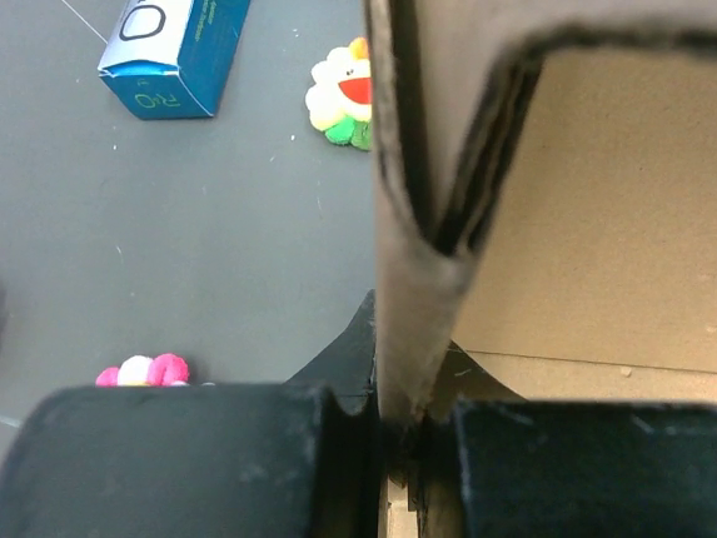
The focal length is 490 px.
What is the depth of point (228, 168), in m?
0.278
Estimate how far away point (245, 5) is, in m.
0.333
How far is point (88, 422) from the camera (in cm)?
3.3
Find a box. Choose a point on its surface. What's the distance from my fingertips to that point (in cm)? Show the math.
Where the fingertips would meet: pixel (397, 301), depth ≈ 14.9 cm
Box: pixel (167, 61), depth ≈ 25.4 cm
Forward = object depth - fingertip depth = 25.4 - 14.9 = 10.5 cm
Right of the fingertips ≈ -12.0 cm
Down from the fingertips ≈ -11.2 cm
Distance = √(forward² + right² + down²) = √(10.5² + (-12.0)² + (-11.2)²) = 19.5 cm
